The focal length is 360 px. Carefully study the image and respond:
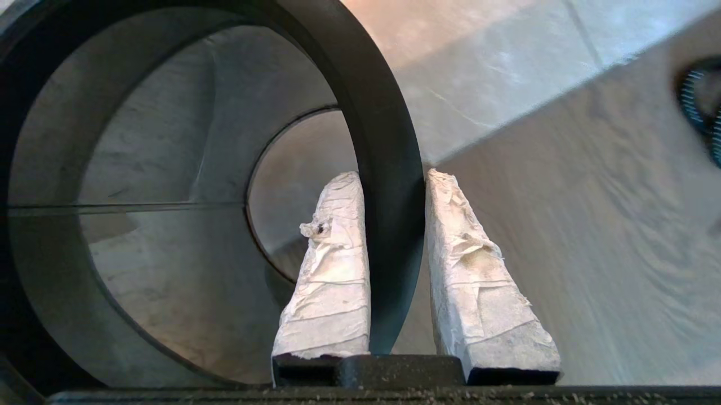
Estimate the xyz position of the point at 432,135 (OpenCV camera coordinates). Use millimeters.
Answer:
(107, -103, 551)

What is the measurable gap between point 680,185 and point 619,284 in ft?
0.661

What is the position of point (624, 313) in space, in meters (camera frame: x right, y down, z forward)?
(0.428, 0.178, 0.584)

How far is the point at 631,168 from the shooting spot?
59.5 cm

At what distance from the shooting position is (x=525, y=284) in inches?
22.17

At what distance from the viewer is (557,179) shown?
57.7 centimetres

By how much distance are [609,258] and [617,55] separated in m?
0.337

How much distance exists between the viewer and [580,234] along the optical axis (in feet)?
1.901

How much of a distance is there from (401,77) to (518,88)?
0.613 feet

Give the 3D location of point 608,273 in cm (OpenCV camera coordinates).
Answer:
(40.0, 11.3, 58.3)

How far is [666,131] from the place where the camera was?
23.84 inches

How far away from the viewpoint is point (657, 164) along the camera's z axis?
60.1 cm

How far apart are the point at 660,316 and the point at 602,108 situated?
35.8cm

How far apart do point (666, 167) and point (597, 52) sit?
22.7 centimetres

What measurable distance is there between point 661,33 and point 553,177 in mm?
321

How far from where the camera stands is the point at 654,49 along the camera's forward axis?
60.7cm

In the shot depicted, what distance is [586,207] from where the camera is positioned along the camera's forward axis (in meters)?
0.582

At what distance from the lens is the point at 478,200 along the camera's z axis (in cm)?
55.7
